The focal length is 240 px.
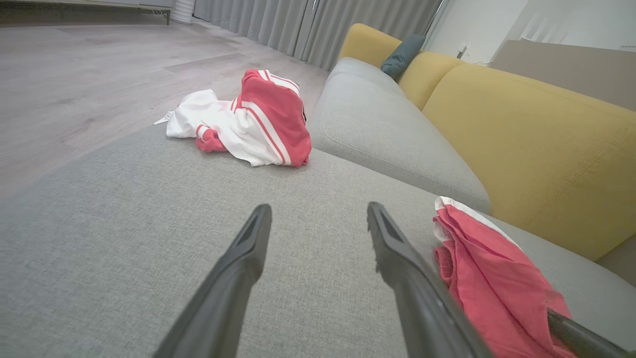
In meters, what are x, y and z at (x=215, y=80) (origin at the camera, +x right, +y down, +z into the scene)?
(-0.684, -0.733, 1.610)

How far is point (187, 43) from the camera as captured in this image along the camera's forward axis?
210.0cm

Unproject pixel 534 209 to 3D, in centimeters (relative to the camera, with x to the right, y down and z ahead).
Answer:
(56.9, 5.0, 61.8)

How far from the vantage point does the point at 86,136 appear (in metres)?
0.800

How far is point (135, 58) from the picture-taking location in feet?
4.777

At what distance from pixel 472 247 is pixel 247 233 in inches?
9.16

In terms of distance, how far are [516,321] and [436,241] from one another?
4.91 inches

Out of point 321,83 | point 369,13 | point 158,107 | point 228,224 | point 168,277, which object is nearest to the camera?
point 168,277

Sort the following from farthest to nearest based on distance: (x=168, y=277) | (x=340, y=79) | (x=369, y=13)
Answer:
(x=369, y=13) → (x=340, y=79) → (x=168, y=277)

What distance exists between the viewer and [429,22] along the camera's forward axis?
10.103ft

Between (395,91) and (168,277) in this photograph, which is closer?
(168,277)

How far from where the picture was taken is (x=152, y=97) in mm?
1152

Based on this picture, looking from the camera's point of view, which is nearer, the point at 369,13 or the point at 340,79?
the point at 340,79

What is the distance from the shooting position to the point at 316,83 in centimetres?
262.1

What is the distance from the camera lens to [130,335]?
14.8 cm

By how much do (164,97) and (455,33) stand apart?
2538 millimetres

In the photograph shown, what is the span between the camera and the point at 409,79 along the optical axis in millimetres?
1971

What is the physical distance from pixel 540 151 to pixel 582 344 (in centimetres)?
64.1

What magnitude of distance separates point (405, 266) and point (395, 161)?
0.596 meters

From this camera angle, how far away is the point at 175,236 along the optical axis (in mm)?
208

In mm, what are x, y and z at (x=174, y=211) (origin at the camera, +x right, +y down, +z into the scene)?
(-136, 20, 228)

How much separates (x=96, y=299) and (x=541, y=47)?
1.833 metres

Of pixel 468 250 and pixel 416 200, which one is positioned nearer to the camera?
pixel 468 250
